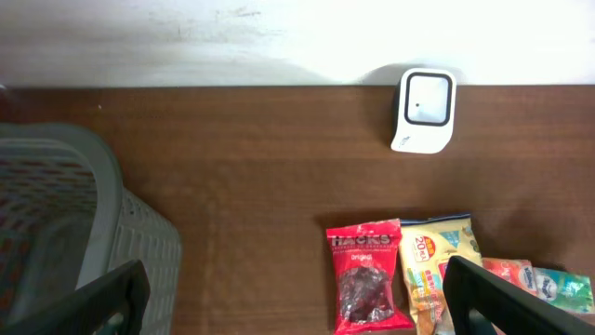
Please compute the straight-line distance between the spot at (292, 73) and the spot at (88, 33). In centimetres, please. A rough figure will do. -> 33cm
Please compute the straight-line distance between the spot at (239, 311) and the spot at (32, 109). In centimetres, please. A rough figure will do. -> 56cm
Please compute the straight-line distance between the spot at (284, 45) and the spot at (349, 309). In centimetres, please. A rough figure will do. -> 42cm
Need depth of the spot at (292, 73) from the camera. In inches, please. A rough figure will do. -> 22in
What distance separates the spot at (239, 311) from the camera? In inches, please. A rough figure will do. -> 18in
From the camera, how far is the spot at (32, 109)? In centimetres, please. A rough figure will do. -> 59cm
